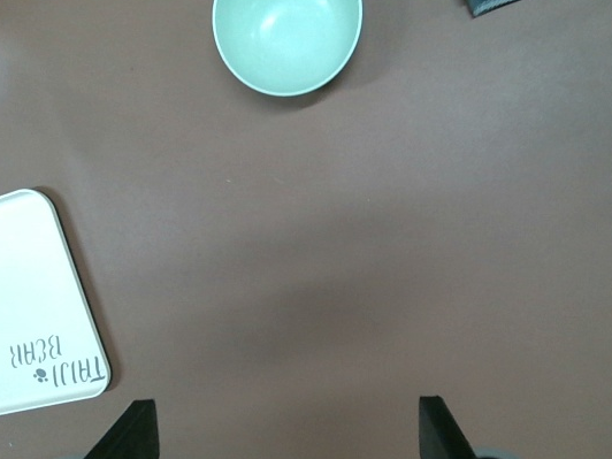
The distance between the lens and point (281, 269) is 19 in.
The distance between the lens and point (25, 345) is 22 in.
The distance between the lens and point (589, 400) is 17 in.
